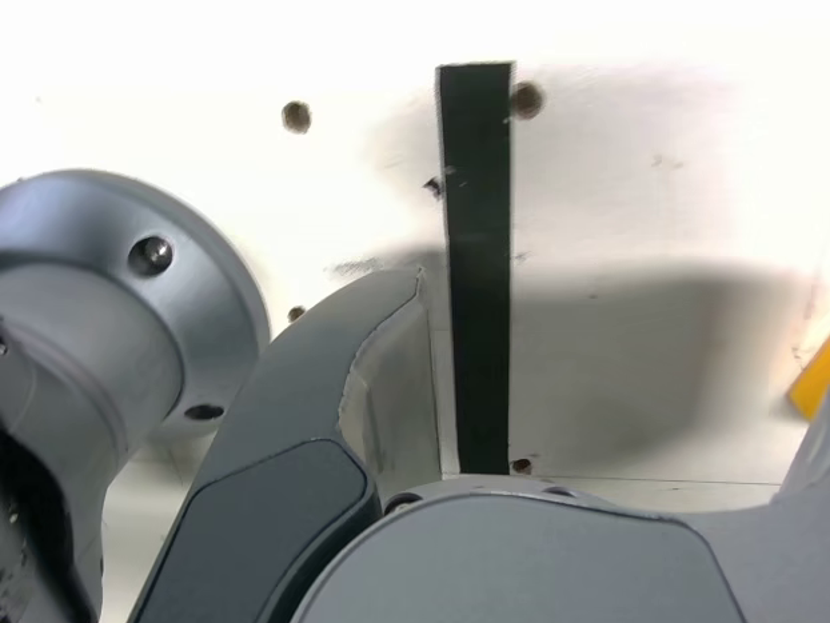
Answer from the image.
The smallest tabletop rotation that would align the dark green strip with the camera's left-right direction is 85°.
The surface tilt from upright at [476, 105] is 90°.
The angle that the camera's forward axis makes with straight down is 30°.
